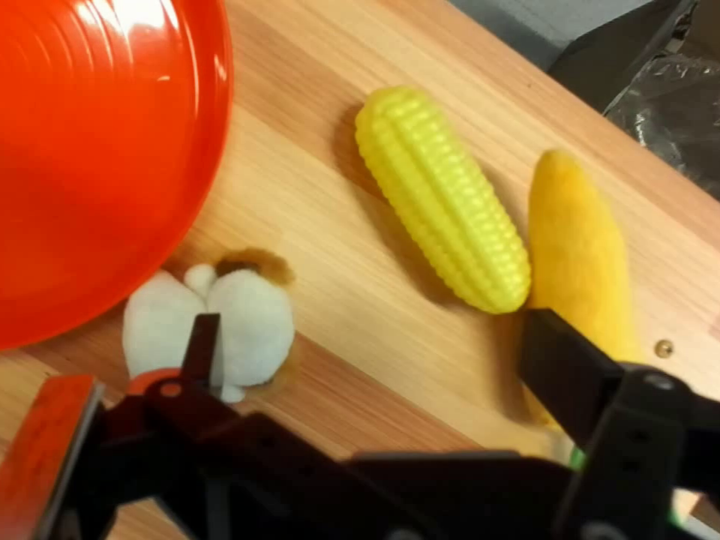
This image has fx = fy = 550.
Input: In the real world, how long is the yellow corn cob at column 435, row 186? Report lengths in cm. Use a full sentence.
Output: At full length, the yellow corn cob at column 435, row 186 measures close to 9.7 cm.
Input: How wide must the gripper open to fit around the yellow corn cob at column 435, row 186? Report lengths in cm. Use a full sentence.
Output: Width-wise, the yellow corn cob at column 435, row 186 comes in at 3.3 cm.
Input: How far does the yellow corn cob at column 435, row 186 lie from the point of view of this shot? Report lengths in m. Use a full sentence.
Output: In this image, the depth of the yellow corn cob at column 435, row 186 is roughly 0.194 m.
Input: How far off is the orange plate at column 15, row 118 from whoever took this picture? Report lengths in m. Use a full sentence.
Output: The orange plate at column 15, row 118 appears at a camera distance of 0.203 m.
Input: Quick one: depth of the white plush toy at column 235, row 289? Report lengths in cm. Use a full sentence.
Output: Relative to the camera, the white plush toy at column 235, row 289 sits at a depth of 19.6 cm.
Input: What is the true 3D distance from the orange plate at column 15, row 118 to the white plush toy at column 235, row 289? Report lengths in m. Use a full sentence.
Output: A string stretched from the orange plate at column 15, row 118 to the white plush toy at column 235, row 289 would measure 0.103 m.
